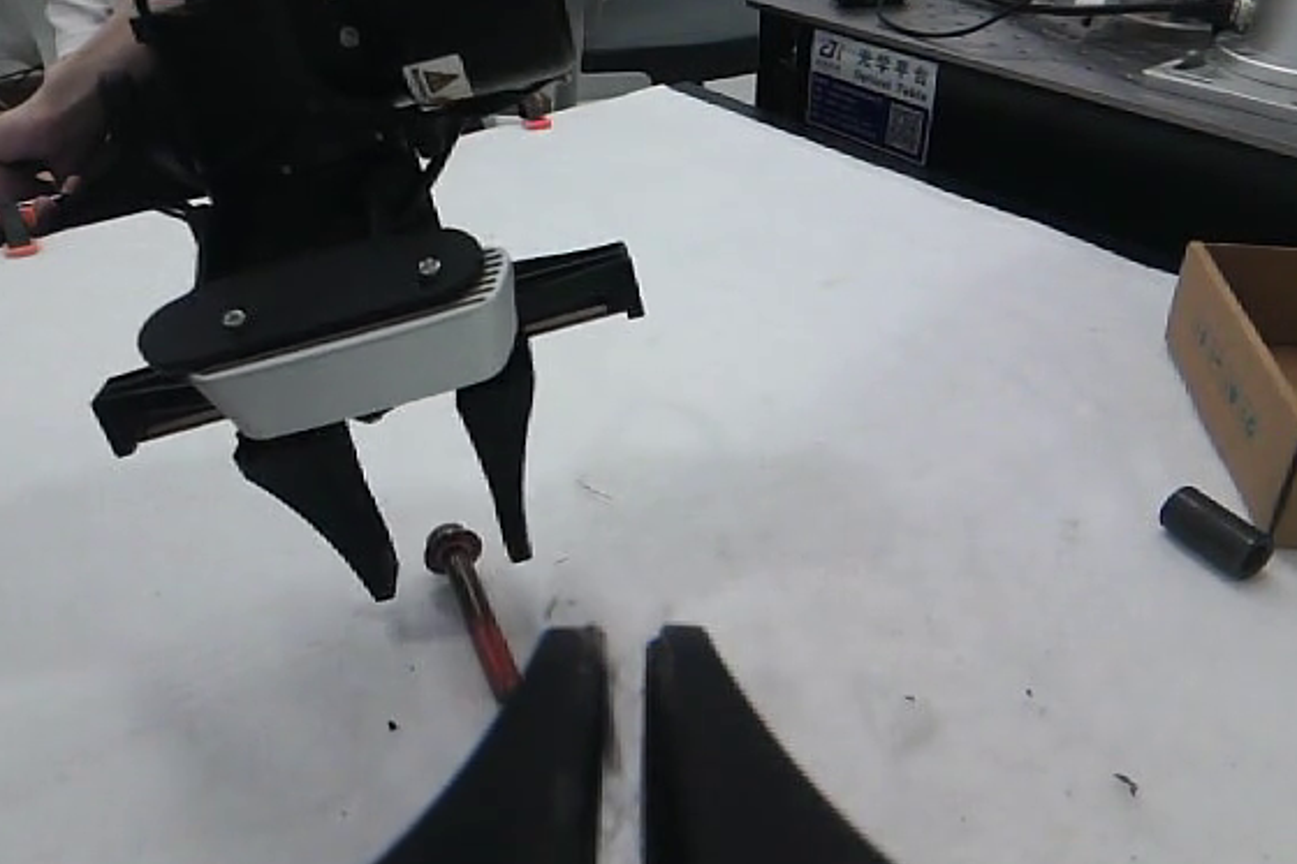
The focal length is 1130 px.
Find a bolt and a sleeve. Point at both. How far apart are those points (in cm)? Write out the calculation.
Bolt: pixel (475, 624), depth ≈ 37.4 cm
Sleeve: pixel (1217, 531), depth ≈ 39.0 cm
Difference across the image ≈ 25.4 cm
Depth difference = 39.0 − 37.4 = 1.6 cm
Straight-line distance = √(difference across the image² + depth difference²) = √(25.4² + 1.6²) = 25.5 cm
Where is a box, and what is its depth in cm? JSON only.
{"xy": [1258, 420], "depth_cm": 41.3}
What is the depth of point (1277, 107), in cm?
59.9
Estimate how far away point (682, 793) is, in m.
0.087
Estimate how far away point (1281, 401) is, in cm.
39.5
